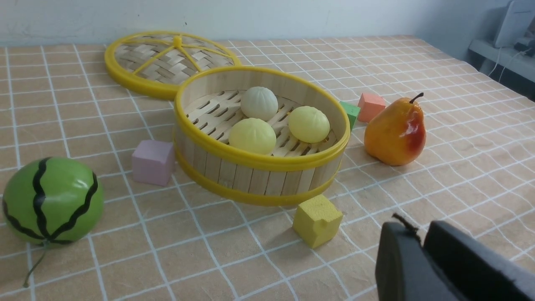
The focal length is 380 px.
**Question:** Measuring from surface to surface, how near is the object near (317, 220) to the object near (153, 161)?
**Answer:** 14.1 centimeters.

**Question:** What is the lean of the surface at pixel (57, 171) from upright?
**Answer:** 77 deg.

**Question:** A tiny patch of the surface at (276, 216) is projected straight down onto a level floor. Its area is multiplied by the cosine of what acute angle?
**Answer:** 0 deg.

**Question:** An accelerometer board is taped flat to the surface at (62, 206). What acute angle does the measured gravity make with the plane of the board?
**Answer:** 32 deg.

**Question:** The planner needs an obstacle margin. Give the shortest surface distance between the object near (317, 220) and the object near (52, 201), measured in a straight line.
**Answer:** 18.3 centimeters.

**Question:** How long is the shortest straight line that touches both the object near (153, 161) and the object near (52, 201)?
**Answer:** 6.9 centimeters.

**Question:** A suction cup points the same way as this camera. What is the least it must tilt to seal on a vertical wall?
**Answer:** 35 deg.

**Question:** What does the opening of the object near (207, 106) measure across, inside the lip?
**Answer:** 20.9 centimeters.

